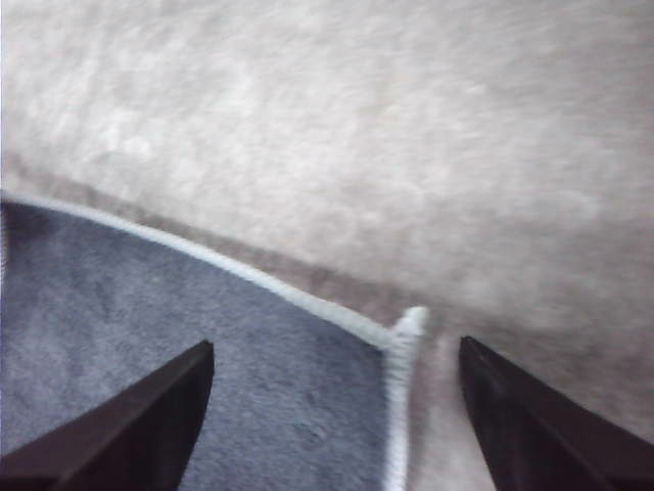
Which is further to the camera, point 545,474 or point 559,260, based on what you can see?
point 559,260

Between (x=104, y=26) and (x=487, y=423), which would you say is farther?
(x=104, y=26)

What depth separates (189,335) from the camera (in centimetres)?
18.7

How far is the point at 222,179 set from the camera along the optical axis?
0.627 feet

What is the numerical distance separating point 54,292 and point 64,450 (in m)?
0.201

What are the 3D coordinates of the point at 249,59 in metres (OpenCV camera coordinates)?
(-0.036, -0.077, 0.193)

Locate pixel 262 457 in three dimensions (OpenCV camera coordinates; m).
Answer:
(-0.025, 0.073, 0.158)

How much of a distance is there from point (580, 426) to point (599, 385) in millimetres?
35

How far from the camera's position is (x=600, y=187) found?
0.116 m

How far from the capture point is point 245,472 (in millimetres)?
161

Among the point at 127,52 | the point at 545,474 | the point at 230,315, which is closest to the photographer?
the point at 545,474

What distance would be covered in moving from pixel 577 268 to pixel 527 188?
0.025m

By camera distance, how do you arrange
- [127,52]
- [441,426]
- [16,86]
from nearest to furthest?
[441,426]
[127,52]
[16,86]

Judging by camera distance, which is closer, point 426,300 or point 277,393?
point 426,300

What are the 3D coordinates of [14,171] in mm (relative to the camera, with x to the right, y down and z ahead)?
(-205, -47, 296)

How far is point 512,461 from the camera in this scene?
9.5 cm

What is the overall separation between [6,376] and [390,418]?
0.769 ft

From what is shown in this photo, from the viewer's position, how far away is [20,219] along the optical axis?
25.0 centimetres

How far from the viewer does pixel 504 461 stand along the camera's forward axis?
0.324ft

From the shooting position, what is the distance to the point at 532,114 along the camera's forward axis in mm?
128

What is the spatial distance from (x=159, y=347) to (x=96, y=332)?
0.048 metres

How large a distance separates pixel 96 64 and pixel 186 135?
0.100 meters

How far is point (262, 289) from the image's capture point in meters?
0.170
